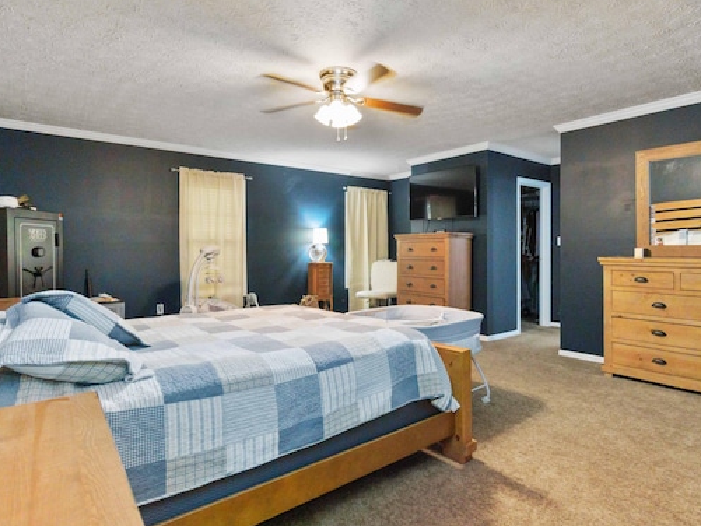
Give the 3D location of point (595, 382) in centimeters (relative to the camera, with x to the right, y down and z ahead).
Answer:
(200, 98, 337)

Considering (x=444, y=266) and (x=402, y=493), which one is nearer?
(x=402, y=493)

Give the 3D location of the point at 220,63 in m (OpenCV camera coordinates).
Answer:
(-0.86, -1.32, 2.84)

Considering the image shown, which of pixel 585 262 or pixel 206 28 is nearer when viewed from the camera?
pixel 206 28

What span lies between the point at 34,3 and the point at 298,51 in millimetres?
1360

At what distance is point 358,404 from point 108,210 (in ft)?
13.4

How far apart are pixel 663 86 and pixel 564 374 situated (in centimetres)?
244

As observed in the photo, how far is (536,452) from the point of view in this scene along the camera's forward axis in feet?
7.23

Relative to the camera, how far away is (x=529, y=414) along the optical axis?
2.72m

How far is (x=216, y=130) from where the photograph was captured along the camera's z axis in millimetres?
4372

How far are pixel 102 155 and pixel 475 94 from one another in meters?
3.83

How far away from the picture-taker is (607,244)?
398cm

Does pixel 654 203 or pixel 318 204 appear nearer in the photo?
pixel 654 203

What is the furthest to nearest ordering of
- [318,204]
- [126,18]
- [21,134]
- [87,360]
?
[318,204] > [21,134] > [126,18] > [87,360]

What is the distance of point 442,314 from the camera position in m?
2.94

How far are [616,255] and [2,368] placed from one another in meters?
4.43

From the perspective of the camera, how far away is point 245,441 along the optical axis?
1421 mm

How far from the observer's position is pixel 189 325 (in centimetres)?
241

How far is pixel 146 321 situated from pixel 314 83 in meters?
2.05

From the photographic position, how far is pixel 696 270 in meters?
3.06

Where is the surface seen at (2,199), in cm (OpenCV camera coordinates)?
(-282, -51, 350)

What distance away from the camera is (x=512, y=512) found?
1707mm

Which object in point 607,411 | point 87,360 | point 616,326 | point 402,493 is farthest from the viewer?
point 616,326
